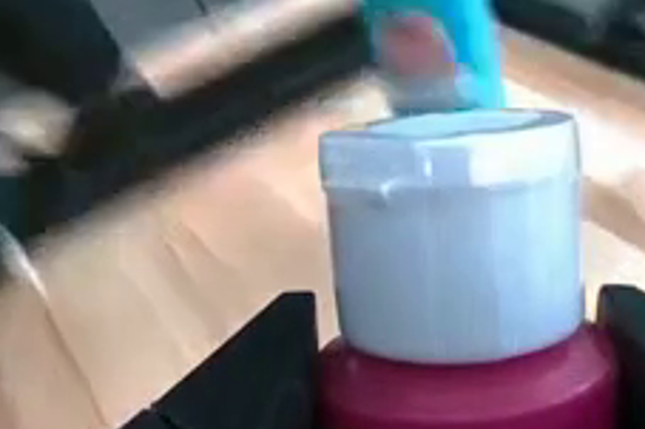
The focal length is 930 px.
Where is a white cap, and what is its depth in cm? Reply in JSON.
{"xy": [444, 234], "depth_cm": 8.8}
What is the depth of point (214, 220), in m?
0.476
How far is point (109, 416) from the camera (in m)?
0.375
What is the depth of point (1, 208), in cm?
49.3
